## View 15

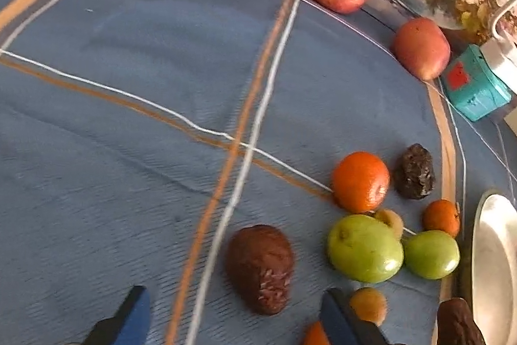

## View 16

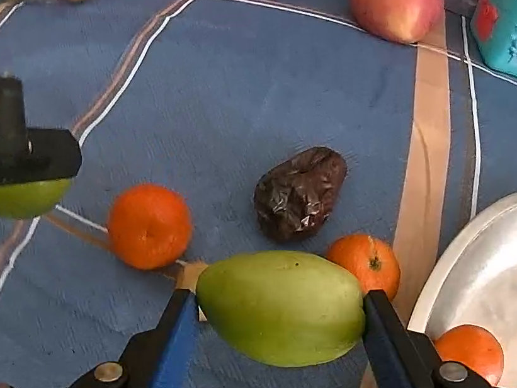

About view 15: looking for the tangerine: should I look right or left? right
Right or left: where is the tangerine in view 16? left
